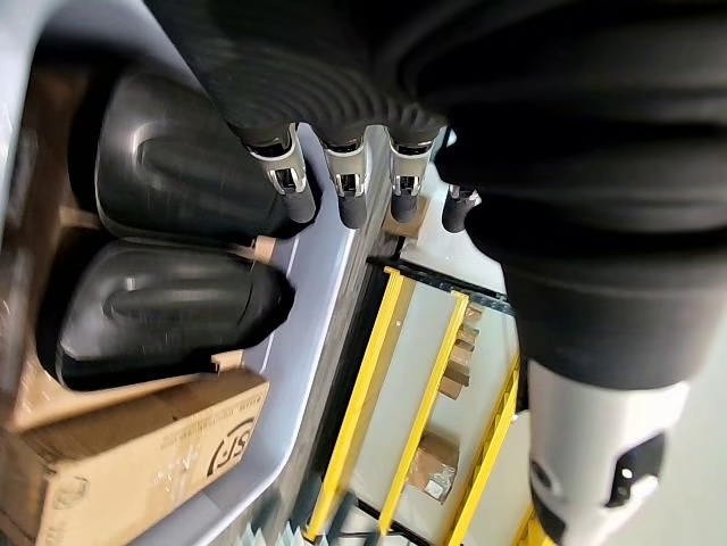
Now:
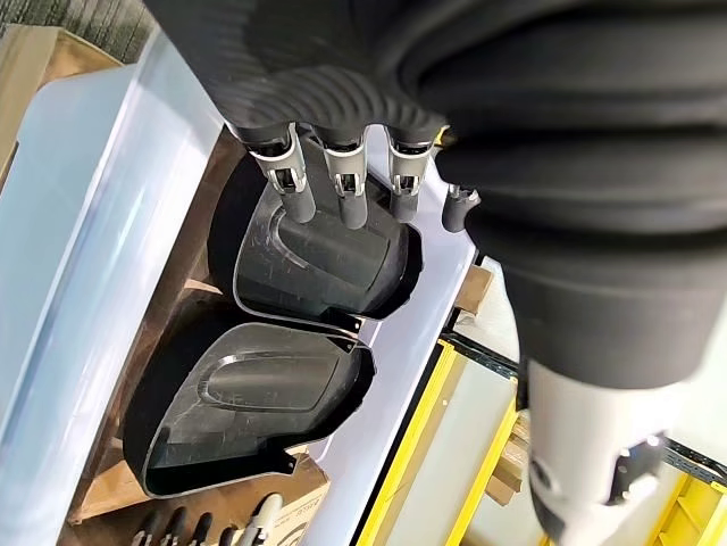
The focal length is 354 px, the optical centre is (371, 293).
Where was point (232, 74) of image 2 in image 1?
on the gripper
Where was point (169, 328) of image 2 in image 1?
[57, 253]
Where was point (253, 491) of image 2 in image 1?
[188, 396]
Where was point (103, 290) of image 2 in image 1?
out of view
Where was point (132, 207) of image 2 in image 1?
out of view
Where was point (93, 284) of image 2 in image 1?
out of view
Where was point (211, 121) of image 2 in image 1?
[4, 47]
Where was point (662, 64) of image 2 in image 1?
on the gripper
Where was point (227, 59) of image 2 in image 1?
on the gripper
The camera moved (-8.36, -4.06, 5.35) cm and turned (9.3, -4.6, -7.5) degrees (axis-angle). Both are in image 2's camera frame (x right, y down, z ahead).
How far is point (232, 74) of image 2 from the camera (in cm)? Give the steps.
Match in image 1: it moves with the camera, so can't triangulate
Depth: about 7.8 cm
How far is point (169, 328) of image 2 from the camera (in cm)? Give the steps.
Match in image 1: (57, 253)
Lens distortion: small
Without the rotation = (57, 253) rotated by (-9.3, 4.6, 7.5) degrees = (112, 275)
Parallax in x = 112 - 169 = -57 px
Pixels from centre = 112 - 371 = -259 px
Depth = (focal length * move right - pixels from centre * move ahead) / parallax = (354 * (-8.36) - (-259) * 5.35) / (-57) = (-2959.44 - (-1385.65)) / (-57) = -1573.79 / (-57) = 27.6 cm
